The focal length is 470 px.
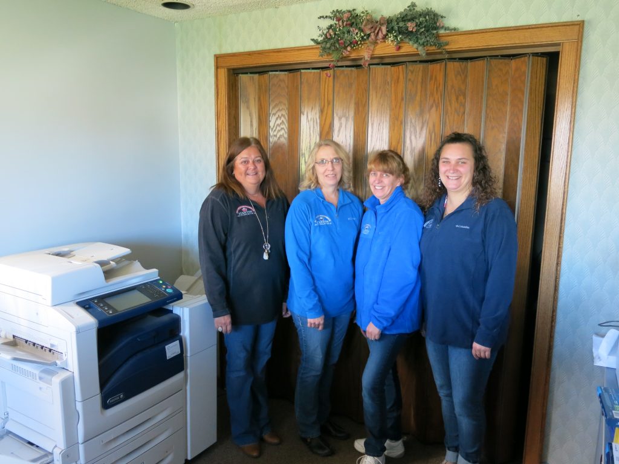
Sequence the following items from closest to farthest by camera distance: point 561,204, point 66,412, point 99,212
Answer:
point 66,412
point 561,204
point 99,212

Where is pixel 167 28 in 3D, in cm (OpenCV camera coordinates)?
(-80, -114, 262)

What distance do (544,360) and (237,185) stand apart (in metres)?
1.56

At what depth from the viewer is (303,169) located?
99.4 inches

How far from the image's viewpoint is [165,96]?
8.71 ft

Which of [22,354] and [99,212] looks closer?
[22,354]

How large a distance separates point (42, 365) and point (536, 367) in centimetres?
200

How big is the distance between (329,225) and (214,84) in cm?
117

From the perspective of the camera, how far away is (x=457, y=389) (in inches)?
71.6

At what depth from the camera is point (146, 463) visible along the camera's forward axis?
6.44 feet

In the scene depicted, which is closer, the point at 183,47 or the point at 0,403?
the point at 0,403

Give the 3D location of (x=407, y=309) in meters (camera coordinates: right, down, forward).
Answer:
(0.40, 0.32, 1.91)

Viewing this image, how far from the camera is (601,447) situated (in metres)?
1.32

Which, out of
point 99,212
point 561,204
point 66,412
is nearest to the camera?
point 66,412

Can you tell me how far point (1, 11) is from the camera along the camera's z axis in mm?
1877

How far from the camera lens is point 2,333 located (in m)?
1.86

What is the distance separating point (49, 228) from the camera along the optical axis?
2141 mm

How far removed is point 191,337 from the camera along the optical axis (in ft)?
6.84

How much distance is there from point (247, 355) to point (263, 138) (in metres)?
1.18

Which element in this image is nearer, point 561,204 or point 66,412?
point 66,412

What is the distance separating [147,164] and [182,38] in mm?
754

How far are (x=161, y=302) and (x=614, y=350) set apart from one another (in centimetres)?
169

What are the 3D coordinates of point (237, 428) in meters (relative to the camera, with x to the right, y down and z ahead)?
(-0.35, 0.96, 2.28)
